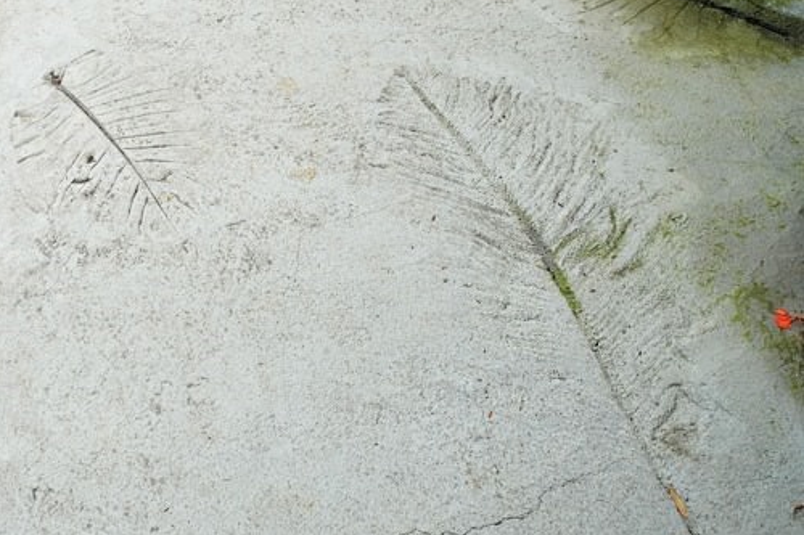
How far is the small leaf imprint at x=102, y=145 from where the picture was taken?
approximately 1.89 meters
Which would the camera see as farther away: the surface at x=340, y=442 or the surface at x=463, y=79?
the surface at x=463, y=79
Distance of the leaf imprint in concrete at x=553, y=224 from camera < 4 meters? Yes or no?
yes
